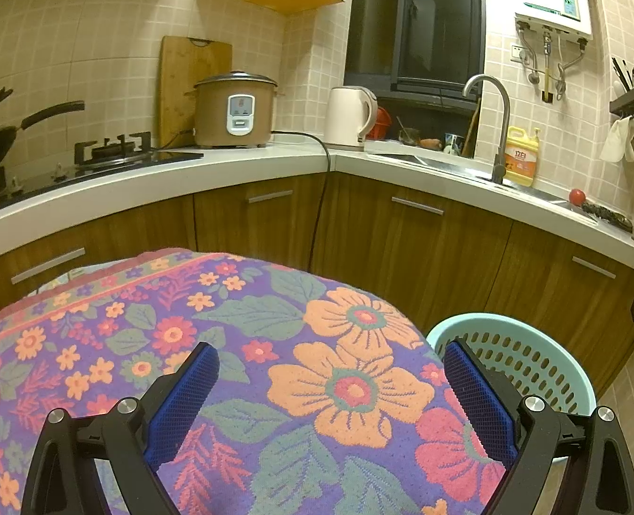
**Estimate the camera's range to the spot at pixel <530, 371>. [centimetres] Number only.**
35.3

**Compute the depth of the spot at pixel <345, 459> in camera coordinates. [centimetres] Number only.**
15.3

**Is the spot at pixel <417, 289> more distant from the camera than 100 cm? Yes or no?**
no

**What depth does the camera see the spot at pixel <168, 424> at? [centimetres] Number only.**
6.8

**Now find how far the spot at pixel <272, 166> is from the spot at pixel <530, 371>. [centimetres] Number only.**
65.7

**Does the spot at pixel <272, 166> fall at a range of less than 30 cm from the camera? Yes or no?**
no

